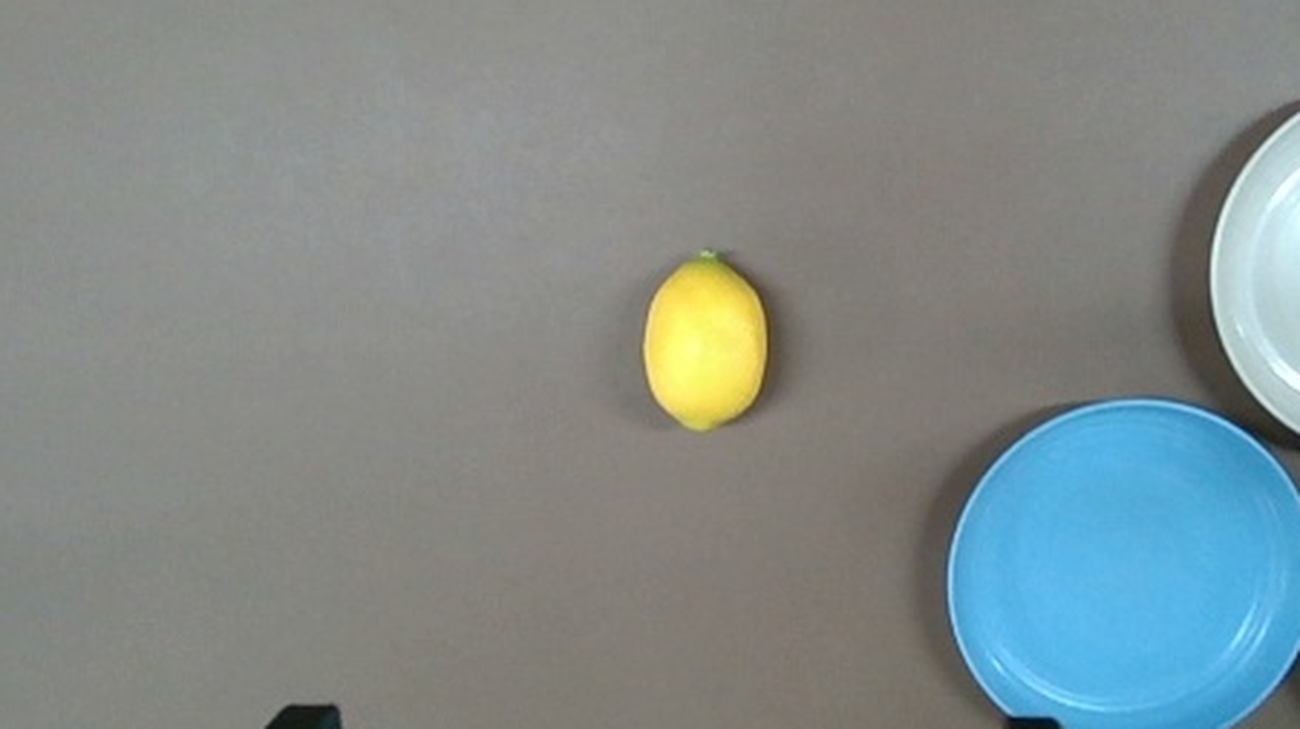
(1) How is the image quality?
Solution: Slightly soft and grainy, evenly lit
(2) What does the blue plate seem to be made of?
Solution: Glazed ceramic or plastic
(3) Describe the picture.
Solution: A yellow lemon lies on a plain grey-brown surface, with a blue plate and part of a white dish to the right and dark gripper tips at the bottom edge.
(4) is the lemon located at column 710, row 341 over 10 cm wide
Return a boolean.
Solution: False
